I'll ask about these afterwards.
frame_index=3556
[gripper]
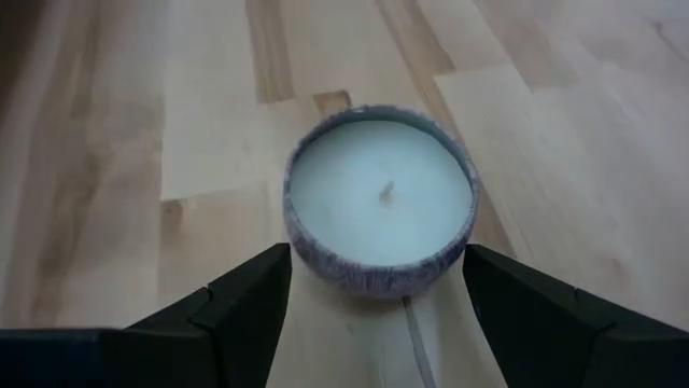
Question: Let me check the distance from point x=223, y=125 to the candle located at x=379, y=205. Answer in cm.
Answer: Straight-line distance, point x=223, y=125 to the candle located at x=379, y=205: 9.7 cm.

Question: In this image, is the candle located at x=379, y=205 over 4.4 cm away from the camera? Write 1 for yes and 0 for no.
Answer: 1

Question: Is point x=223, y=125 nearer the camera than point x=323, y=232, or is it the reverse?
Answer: In the comparison between point x=223, y=125 and point x=323, y=232, the closer to the camera is point x=323, y=232.

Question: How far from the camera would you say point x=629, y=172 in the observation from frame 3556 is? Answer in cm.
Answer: The estimated depth of point x=629, y=172 in the observation from frame 3556 from the camera is 14.8 cm.

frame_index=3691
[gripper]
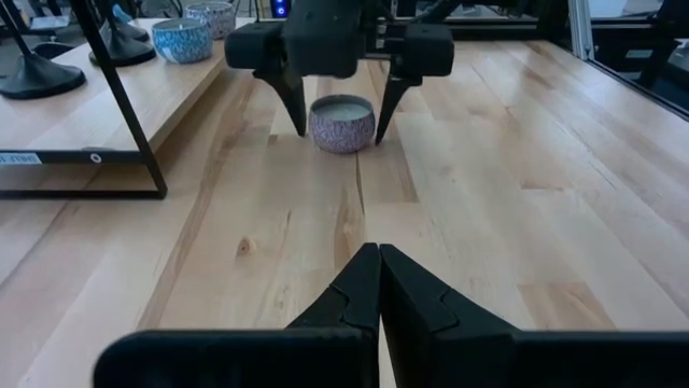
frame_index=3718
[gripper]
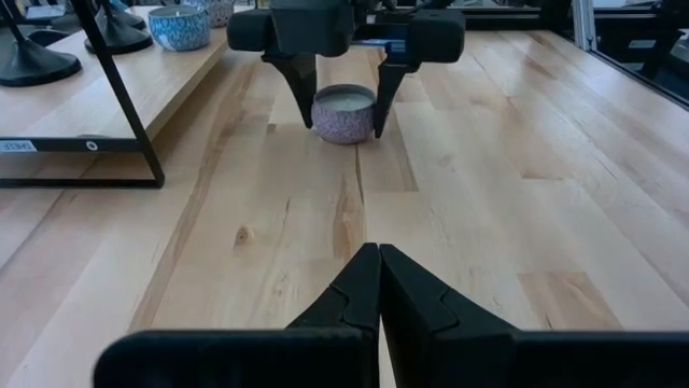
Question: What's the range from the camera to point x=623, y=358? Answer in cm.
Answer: The image puts point x=623, y=358 at a depth of 3.5 cm.

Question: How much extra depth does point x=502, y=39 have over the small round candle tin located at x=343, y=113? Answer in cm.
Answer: With the small round candle tin located at x=343, y=113 set to zero depth, point x=502, y=39 sits at 26.7 cm.

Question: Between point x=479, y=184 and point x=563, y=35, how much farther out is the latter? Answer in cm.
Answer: Point x=563, y=35 is farther from the camera than point x=479, y=184 by 30.8 cm.

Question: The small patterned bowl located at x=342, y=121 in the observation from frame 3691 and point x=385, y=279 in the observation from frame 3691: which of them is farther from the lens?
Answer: Of the small patterned bowl located at x=342, y=121 in the observation from frame 3691 and point x=385, y=279 in the observation from frame 3691, the one farther from the camera is the small patterned bowl located at x=342, y=121 in the observation from frame 3691.

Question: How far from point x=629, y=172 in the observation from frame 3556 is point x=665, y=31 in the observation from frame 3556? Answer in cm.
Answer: A string stretched from point x=665, y=31 in the observation from frame 3556 to point x=629, y=172 in the observation from frame 3556 would measure 10.6 cm.

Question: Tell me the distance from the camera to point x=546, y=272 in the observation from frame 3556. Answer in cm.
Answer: Seen from the camera, point x=546, y=272 in the observation from frame 3556 lies at a depth of 12.8 cm.

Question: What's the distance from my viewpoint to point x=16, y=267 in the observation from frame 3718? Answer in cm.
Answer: From the lens, point x=16, y=267 in the observation from frame 3718 is about 21.2 cm away.

